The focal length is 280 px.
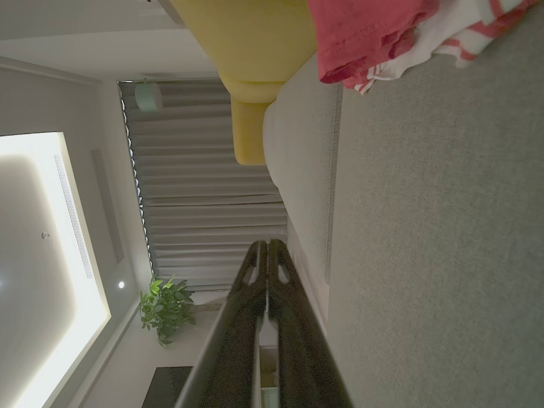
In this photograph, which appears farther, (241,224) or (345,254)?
(241,224)

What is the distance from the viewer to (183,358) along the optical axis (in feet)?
9.643

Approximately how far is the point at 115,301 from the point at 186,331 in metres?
1.028

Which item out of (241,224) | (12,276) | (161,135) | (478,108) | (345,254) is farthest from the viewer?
(241,224)

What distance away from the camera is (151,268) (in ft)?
12.972

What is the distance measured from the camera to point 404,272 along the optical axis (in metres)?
0.207

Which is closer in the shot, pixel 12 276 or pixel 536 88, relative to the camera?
pixel 536 88

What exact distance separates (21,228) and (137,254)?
1.771 meters

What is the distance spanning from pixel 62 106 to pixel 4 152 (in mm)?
846

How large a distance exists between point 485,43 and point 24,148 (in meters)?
3.007

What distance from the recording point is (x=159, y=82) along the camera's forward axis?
11.025 feet

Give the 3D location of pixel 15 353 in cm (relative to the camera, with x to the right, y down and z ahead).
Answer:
(-198.2, 114.7, 194.3)

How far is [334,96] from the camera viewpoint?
0.532 metres

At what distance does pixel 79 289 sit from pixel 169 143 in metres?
1.977

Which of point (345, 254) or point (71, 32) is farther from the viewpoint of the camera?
point (71, 32)

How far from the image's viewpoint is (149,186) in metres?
3.688

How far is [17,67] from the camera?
2.049 meters

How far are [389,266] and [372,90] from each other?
16.2 cm

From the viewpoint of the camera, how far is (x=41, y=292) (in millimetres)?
2312

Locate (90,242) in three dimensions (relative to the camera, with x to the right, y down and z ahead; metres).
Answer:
(-1.954, 0.415, 2.907)

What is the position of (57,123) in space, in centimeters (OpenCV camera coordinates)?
(-204.1, -77.1, 262.2)

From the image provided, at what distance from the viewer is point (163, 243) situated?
154.95 inches

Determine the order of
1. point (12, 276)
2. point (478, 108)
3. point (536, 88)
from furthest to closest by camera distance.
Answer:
1. point (12, 276)
2. point (478, 108)
3. point (536, 88)
